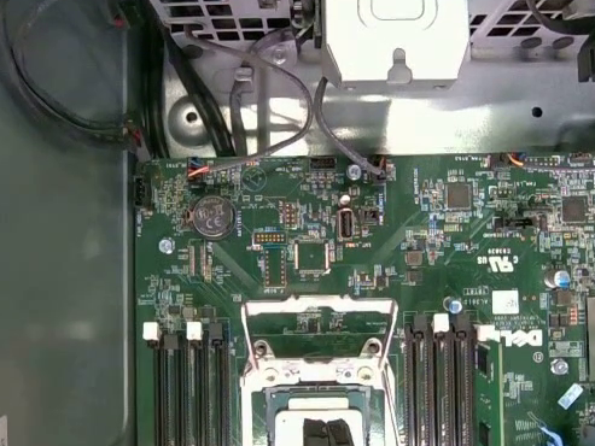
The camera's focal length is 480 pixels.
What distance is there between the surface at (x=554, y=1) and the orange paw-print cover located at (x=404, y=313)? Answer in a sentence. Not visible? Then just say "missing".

missing

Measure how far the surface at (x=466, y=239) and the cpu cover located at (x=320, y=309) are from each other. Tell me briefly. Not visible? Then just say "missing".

~0.081 metres

